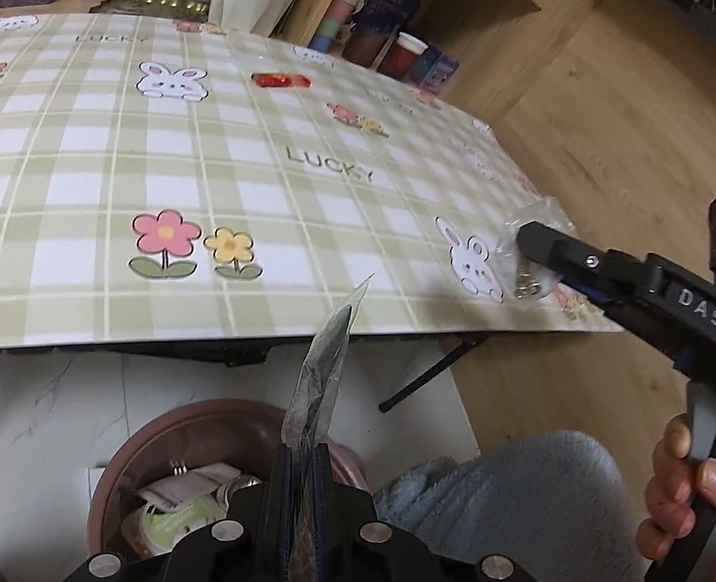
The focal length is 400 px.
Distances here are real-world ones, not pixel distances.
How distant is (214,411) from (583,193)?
0.82 meters

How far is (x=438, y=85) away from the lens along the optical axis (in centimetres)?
89.0

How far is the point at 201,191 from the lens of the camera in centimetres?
24.9

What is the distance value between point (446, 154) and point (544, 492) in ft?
1.49

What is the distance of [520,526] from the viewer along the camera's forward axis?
0.28 m

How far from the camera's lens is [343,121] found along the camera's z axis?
0.44m

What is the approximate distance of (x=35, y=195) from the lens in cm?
17.9

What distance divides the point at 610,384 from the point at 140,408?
904 millimetres

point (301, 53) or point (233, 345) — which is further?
point (301, 53)

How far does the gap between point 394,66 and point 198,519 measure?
34.58 inches

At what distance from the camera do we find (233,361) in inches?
15.41

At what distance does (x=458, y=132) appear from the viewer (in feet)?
2.25

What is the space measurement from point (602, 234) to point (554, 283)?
0.69 m

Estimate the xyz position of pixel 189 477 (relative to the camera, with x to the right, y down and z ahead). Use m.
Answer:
(-0.186, 0.206, 0.379)

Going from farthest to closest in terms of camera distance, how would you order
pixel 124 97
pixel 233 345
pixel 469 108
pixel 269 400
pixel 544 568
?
1. pixel 469 108
2. pixel 269 400
3. pixel 124 97
4. pixel 544 568
5. pixel 233 345

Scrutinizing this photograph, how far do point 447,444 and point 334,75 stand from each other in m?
0.81

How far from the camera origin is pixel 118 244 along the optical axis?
191mm

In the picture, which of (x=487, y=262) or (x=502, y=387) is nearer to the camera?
(x=487, y=262)

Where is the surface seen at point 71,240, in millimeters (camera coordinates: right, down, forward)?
(-154, -34, 176)

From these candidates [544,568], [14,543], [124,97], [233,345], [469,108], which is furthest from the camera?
[469,108]

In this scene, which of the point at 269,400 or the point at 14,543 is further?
the point at 269,400

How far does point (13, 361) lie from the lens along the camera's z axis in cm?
48.9

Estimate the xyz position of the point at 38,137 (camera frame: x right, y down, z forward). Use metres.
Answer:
(-0.223, -0.126, 0.205)
